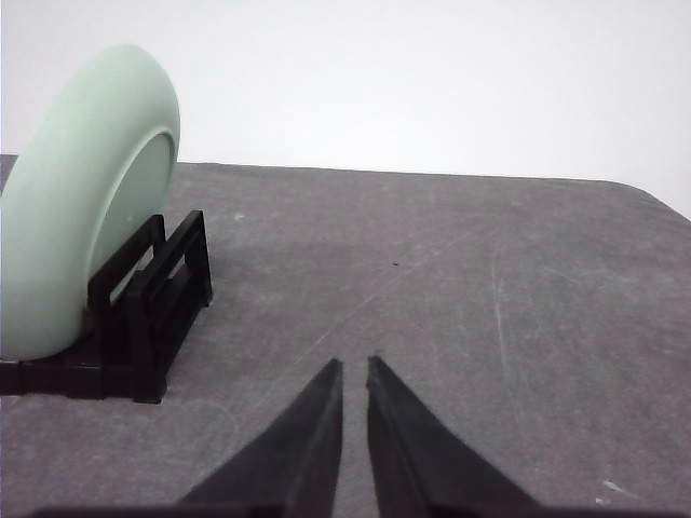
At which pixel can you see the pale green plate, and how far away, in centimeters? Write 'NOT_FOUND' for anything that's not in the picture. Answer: (82, 205), 22.8 cm
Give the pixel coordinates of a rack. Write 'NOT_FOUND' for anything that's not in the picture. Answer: (151, 307)
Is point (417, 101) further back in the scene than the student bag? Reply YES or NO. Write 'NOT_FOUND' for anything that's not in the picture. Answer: NOT_FOUND
